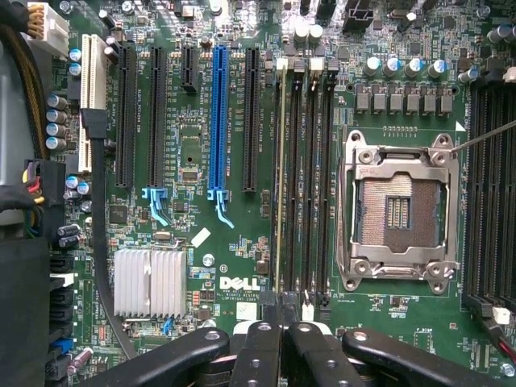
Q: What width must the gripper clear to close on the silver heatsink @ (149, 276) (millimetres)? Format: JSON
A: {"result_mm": 44}
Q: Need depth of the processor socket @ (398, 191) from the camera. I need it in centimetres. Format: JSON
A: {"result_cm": 20.1}
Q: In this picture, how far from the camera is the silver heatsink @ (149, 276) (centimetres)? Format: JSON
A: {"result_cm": 20.3}
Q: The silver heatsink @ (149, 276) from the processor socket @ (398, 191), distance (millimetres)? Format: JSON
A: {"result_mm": 168}
